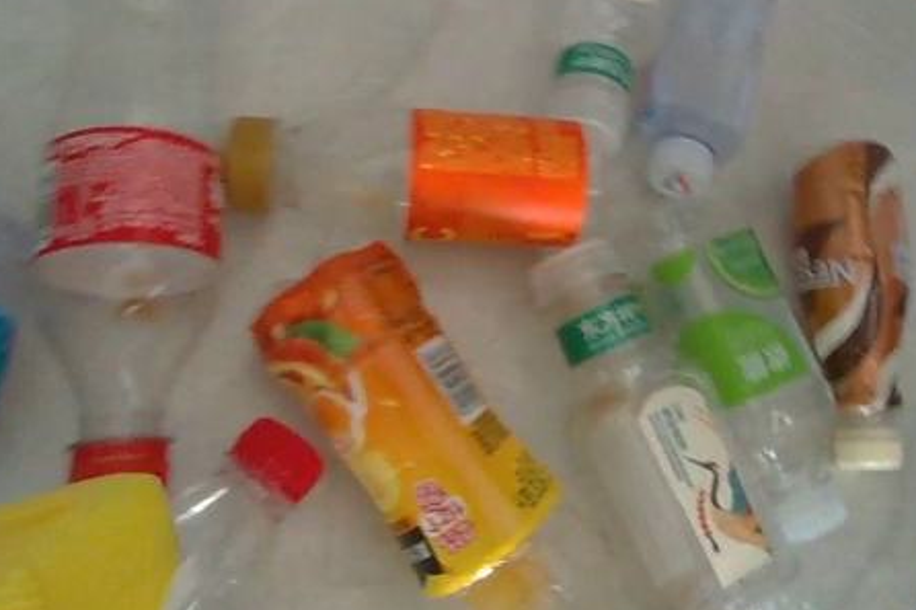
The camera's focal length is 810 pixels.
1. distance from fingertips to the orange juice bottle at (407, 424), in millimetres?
My estimate: 206 millimetres.
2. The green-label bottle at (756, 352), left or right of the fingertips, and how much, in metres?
0.082 metres right to line up with the green-label bottle at (756, 352).
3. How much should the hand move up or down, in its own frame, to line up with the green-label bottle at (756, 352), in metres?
The gripper's vertical error to the green-label bottle at (756, 352), expressed in its own frame, is 0.139 metres down.
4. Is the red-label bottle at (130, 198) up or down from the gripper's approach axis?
For pointing at the red-label bottle at (130, 198), the required vertical shift in the gripper's own frame is down.
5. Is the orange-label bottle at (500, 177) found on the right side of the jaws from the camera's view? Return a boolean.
false
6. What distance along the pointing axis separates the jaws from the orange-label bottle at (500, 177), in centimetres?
Something like 24.0 centimetres.
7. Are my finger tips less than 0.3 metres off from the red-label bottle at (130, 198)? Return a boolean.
true
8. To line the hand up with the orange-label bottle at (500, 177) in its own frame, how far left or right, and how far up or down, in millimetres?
The alignment correction needed for the orange-label bottle at (500, 177) in the gripper's frame is 29 millimetres left and 63 millimetres down.
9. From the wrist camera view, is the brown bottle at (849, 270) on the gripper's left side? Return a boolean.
false
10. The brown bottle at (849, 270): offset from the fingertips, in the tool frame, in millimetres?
Measured from the fingertips in the gripper frame, the brown bottle at (849, 270) lies 139 millimetres right, 130 millimetres down and 278 millimetres forward.
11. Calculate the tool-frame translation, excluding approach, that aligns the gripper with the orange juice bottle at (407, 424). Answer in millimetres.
To line the gripper up with the orange juice bottle at (407, 424) in its own frame, it should move 58 millimetres left and 121 millimetres down.
